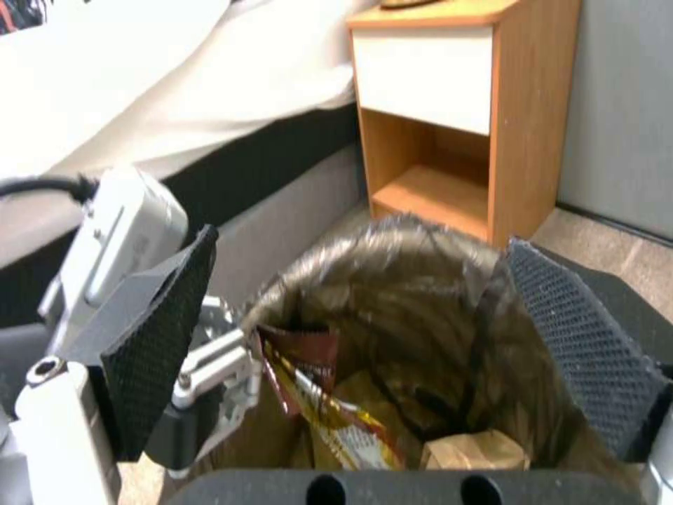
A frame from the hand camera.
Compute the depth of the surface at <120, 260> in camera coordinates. The surface at <120, 260> sits about 15.9 cm away.
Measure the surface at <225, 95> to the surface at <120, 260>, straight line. Around 62.0 cm, point to point.
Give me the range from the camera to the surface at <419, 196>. The surface at <419, 196> sits about 94.4 cm away.
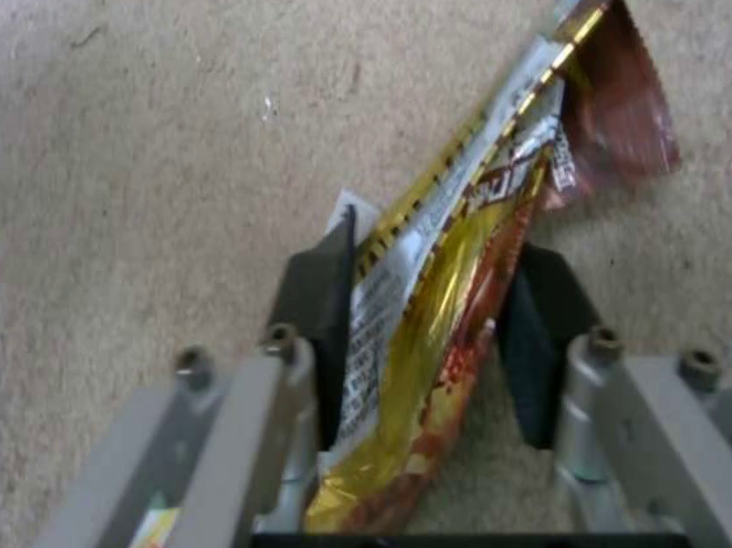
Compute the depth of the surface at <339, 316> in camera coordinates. The surface at <339, 316> sits about 9.8 cm away.
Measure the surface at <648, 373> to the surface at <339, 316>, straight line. Around 6.1 cm, point to point.
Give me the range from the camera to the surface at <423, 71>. The surface at <423, 71> sits about 15.3 cm away.
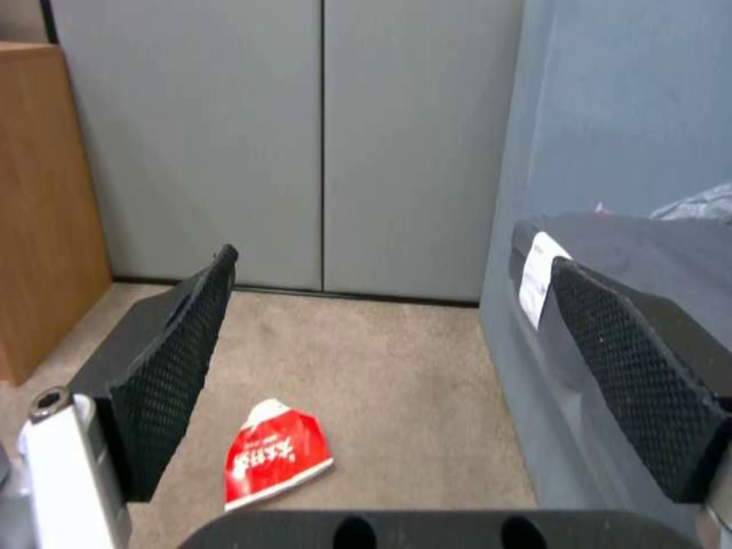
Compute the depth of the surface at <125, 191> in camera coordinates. The surface at <125, 191> sits about 89.3 cm away.
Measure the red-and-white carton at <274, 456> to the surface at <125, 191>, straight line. Around 66.1 cm, point to point.
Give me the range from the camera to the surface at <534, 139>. The surface at <534, 139> sits about 64.7 cm away.
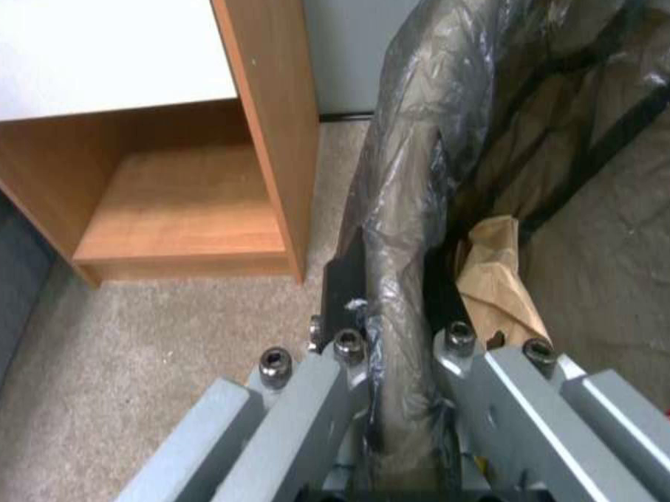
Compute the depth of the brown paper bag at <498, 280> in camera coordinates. The brown paper bag at <498, 280> sits about 23.3 cm away.
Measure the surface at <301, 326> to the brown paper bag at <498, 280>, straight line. Around 37.7 cm, point to point.
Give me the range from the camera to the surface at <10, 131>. The surface at <10, 131> sits about 50.2 cm away.
